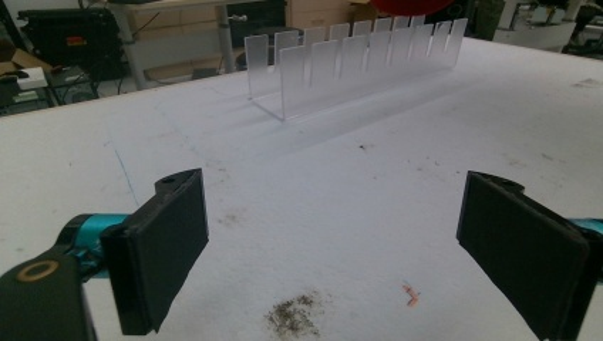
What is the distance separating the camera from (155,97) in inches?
14.41

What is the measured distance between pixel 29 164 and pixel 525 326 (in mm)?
346

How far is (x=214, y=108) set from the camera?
0.335m

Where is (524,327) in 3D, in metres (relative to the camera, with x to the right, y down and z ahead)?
(0.098, 0.069, 0.134)

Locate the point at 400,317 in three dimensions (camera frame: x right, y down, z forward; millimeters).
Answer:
(44, 66, 138)

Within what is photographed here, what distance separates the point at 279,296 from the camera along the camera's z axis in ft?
0.484

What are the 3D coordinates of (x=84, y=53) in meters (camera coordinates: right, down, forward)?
(-1.559, -0.844, 2.198)

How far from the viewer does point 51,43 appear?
2.103 metres

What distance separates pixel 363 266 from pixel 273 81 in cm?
25.0

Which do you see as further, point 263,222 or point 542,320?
point 263,222

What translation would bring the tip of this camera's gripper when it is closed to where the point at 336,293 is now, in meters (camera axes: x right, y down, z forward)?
(0.007, 0.052, 0.035)

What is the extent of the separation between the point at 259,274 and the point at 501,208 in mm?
115

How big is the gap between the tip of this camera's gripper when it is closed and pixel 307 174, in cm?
11.8

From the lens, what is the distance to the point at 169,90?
15.11 inches

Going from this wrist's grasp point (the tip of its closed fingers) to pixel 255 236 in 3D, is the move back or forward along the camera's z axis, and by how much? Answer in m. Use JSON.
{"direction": "forward", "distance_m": 0.066}

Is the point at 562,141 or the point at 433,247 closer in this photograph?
the point at 433,247

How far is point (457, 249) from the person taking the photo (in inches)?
6.70

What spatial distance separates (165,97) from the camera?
0.366 metres

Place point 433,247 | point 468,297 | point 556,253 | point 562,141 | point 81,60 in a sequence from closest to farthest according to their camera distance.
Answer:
point 556,253
point 468,297
point 433,247
point 562,141
point 81,60

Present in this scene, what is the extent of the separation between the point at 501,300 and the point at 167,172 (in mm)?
225

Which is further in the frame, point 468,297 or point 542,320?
point 468,297

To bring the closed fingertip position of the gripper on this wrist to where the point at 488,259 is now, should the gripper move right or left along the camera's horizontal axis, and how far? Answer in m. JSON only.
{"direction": "right", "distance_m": 0.043}

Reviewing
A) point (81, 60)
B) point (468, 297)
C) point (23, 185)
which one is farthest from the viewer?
point (81, 60)

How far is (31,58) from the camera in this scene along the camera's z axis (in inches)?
79.19

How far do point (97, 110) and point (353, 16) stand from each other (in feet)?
10.624

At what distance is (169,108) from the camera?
336 mm

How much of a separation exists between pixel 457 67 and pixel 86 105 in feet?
1.615
